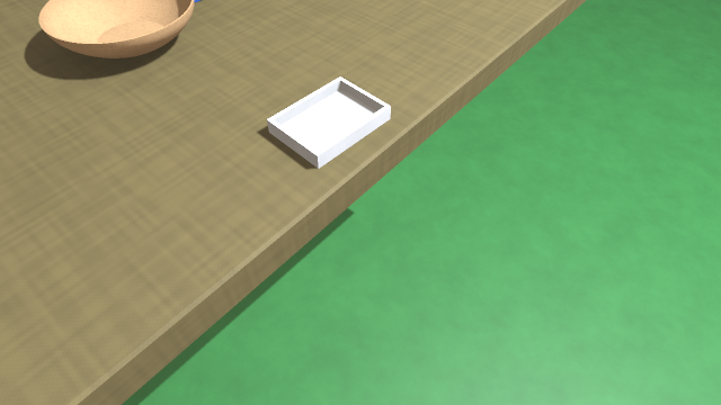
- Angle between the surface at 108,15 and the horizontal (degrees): 33 degrees
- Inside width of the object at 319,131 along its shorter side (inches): 1.7 inches
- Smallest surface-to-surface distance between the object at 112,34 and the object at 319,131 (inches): 4.6 inches
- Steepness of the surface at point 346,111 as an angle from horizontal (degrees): 0 degrees
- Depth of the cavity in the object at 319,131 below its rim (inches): 0.3 inches
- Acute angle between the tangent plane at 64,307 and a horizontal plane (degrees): 0 degrees
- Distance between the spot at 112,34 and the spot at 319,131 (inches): 8.7 inches
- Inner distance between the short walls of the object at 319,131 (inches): 2.5 inches
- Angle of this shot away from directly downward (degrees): 40 degrees
